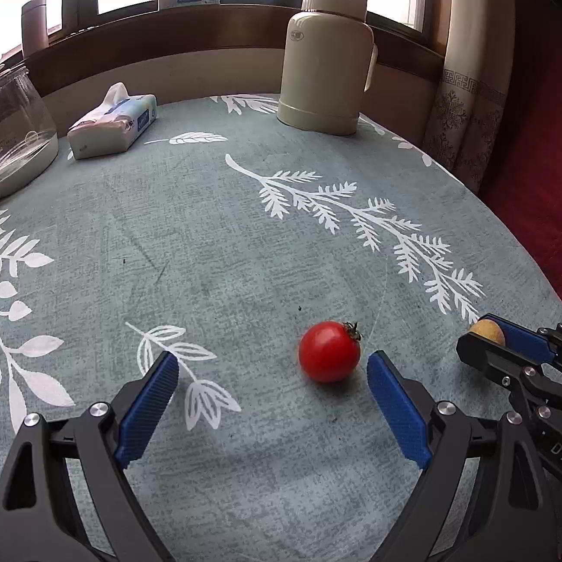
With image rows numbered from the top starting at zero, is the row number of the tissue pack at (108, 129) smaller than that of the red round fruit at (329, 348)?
yes
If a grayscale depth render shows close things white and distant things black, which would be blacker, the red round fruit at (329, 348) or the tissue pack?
the tissue pack
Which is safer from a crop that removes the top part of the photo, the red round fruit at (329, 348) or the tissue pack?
the red round fruit
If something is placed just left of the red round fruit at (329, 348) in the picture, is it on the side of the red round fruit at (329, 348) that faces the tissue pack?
yes
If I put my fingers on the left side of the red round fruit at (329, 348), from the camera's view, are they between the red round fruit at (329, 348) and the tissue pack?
yes
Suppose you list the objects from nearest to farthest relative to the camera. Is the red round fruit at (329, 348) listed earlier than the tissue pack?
yes
